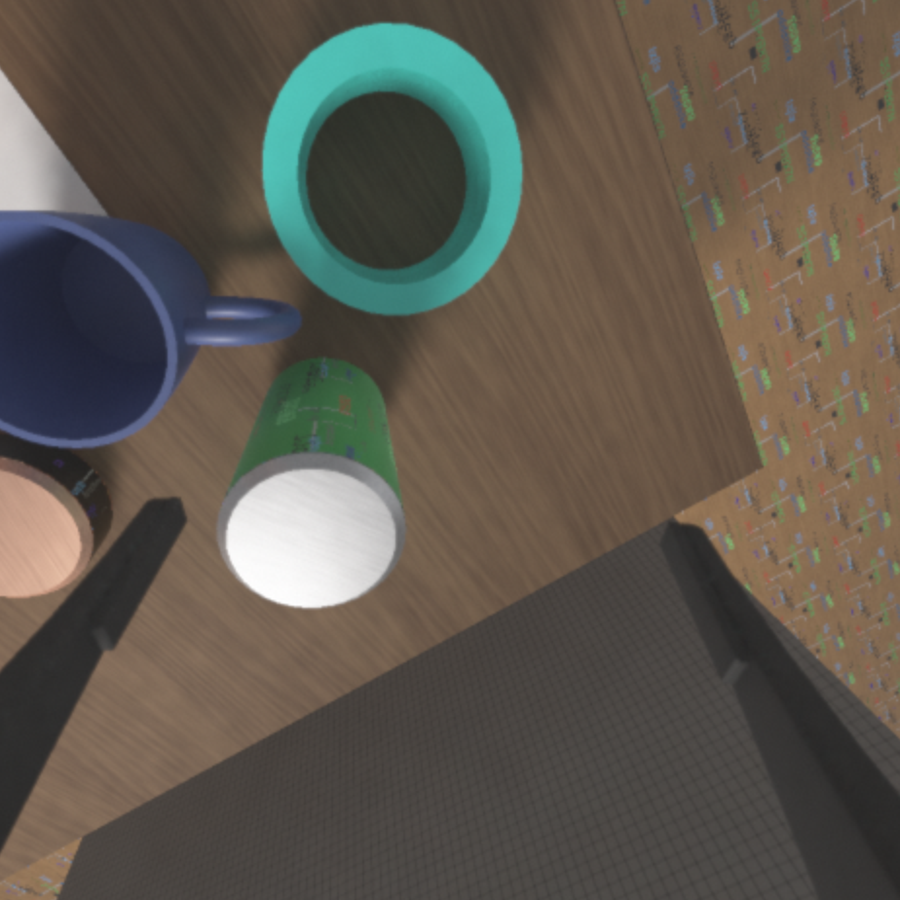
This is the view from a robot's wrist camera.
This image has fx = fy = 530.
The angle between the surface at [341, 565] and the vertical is 90°.
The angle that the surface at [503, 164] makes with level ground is 0°.
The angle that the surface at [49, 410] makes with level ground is 87°.
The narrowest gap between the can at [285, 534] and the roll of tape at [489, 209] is 1.4 inches.
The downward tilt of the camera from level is 62°.
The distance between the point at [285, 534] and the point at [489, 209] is 5.9 inches.
